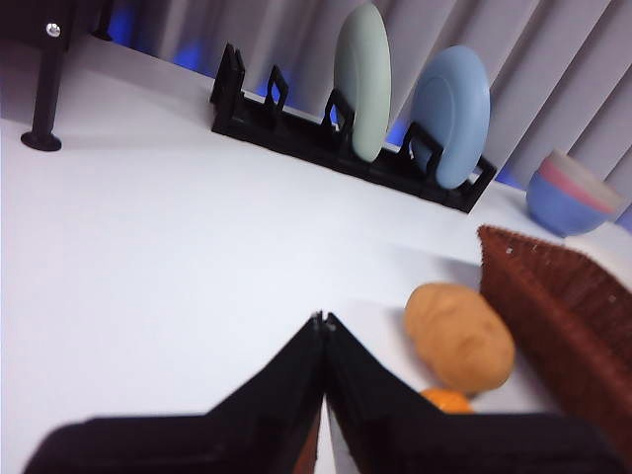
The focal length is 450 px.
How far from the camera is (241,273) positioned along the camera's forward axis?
0.334m

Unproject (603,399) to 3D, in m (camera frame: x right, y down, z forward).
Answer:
(0.194, 0.112, 0.312)

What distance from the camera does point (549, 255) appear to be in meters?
0.488

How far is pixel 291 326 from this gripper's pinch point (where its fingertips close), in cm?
18.1

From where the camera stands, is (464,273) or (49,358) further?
(464,273)

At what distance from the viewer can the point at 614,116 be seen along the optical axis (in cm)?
97.9

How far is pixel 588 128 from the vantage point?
998 mm

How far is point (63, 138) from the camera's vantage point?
0.378m

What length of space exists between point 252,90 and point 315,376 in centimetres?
70.3

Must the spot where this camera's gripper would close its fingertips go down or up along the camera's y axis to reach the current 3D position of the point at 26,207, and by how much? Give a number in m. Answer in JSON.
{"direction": "up", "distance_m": 0.046}

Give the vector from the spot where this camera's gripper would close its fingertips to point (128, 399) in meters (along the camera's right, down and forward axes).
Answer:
(-0.094, 0.051, 0.085)

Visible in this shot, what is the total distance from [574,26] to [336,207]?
2.139 ft

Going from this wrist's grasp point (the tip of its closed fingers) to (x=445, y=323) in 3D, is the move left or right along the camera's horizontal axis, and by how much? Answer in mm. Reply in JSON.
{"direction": "right", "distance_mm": 83}

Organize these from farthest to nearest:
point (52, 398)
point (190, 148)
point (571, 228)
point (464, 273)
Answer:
1. point (571, 228)
2. point (464, 273)
3. point (190, 148)
4. point (52, 398)

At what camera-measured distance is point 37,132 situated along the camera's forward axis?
347mm

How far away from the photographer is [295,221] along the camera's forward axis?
0.433m

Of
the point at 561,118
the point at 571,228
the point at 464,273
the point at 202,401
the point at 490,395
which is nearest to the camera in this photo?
the point at 202,401

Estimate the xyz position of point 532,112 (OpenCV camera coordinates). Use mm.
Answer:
(418, -251, 902)

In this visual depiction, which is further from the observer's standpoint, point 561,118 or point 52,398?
point 561,118

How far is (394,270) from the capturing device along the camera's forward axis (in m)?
0.440

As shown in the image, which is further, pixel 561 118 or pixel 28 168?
pixel 561 118

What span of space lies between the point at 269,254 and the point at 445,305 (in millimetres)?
145

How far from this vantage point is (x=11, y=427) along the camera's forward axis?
18.6 cm

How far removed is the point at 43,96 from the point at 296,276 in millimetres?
232

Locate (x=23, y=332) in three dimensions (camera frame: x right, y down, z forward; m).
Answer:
(-0.148, 0.047, 0.222)

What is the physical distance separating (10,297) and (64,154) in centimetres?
16.4

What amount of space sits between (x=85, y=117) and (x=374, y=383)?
43.3 centimetres
